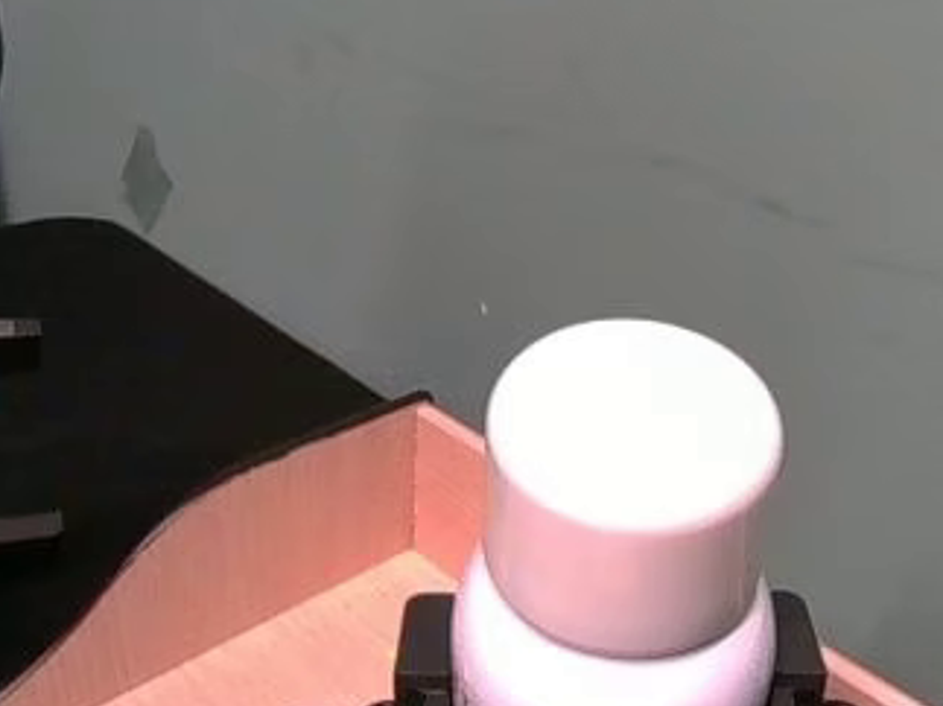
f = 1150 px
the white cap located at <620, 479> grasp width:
3cm
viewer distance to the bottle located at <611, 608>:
12cm
